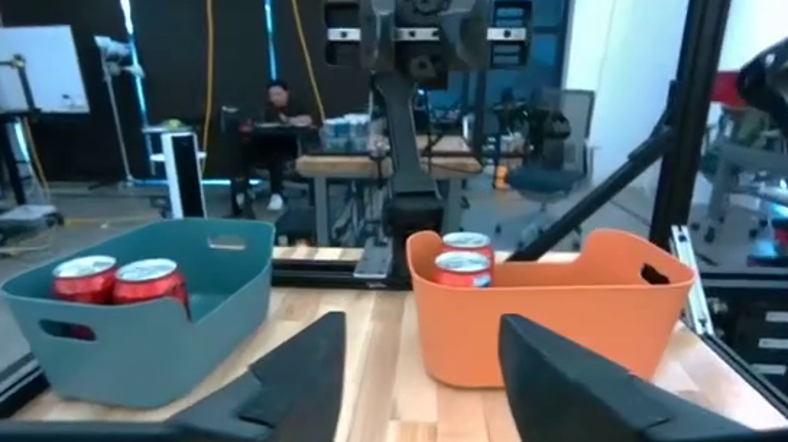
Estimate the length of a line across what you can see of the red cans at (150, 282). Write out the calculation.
Real span ≈ 6.6 cm
Opposite edges: (115, 277), (185, 288)
Apparent span = √((185 - 115)² + (288 - 277)²) = 71 px
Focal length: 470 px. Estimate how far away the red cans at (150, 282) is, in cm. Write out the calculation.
Distance = focal length × real span / apparent span = 470 × 6.6 / 71 = 43.7 cm
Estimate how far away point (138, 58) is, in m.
3.94
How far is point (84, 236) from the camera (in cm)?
378.1
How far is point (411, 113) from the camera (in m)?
0.71
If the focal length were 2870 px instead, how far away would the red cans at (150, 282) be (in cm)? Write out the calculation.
Distance = focal length × real span / apparent span = 2870 × 6.6 / 71 = 266.8 cm
